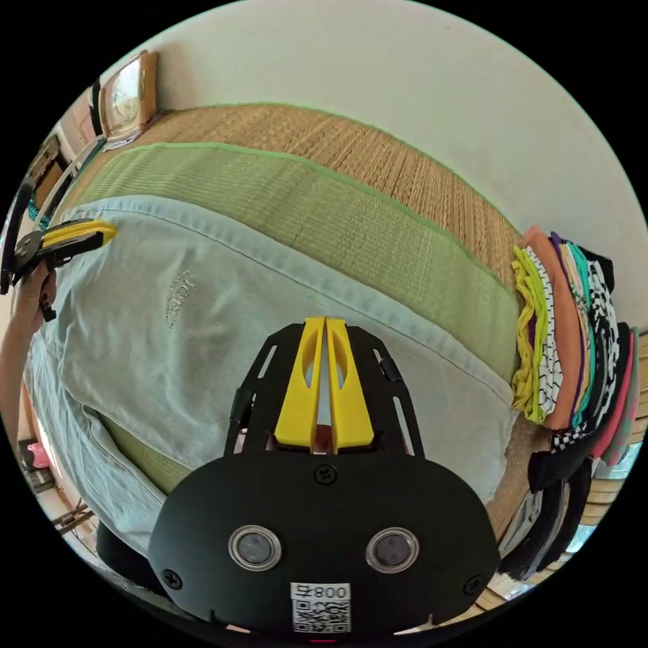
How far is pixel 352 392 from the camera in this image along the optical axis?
0.244 feet

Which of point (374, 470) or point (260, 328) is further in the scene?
point (260, 328)

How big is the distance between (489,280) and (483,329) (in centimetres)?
8.5

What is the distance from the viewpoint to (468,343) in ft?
0.603

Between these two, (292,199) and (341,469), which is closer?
(341,469)

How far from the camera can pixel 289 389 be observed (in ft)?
0.245

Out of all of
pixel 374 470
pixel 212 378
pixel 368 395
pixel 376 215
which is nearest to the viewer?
pixel 374 470

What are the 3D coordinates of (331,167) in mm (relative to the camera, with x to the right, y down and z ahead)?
(11, -211, 194)

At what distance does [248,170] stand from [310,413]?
10.56 inches

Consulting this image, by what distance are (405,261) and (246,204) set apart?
0.185 meters

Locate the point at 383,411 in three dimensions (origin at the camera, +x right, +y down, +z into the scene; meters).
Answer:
(0.023, 0.033, 0.067)

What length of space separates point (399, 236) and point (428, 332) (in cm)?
11.3

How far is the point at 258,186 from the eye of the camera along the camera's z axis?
17.4 centimetres

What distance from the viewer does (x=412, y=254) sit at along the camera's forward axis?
19.1 centimetres

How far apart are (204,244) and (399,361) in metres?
0.219

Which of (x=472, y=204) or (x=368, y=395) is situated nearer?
(x=368, y=395)

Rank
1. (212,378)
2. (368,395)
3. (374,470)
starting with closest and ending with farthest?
(374,470)
(368,395)
(212,378)

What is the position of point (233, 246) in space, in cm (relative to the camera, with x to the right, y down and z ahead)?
(-8.6, -7.8, 15.8)

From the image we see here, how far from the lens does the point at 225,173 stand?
0.562 feet

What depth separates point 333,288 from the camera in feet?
0.543

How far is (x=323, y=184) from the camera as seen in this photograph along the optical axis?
187 millimetres

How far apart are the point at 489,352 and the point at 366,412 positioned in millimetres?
233

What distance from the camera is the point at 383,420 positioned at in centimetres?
6.4
